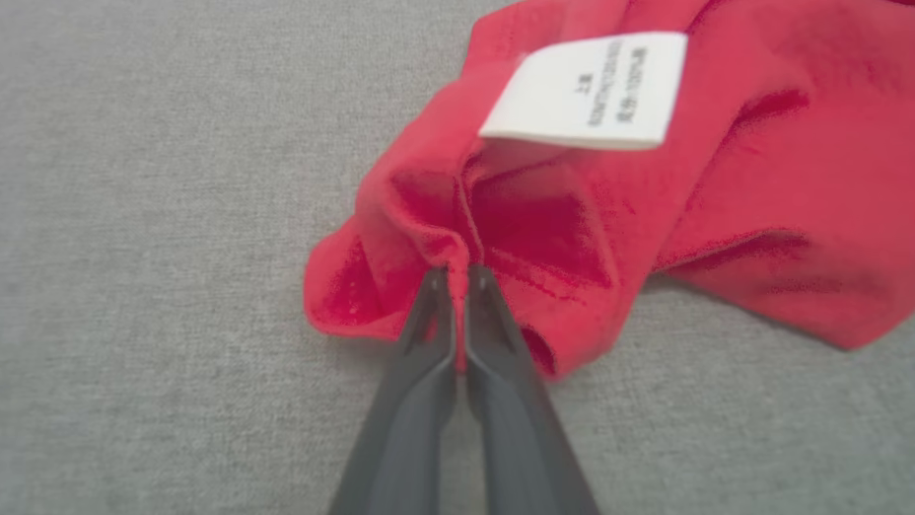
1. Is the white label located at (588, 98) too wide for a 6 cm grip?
no
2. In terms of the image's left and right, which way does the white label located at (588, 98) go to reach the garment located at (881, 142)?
right
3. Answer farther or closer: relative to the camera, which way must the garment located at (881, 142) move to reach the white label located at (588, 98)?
closer
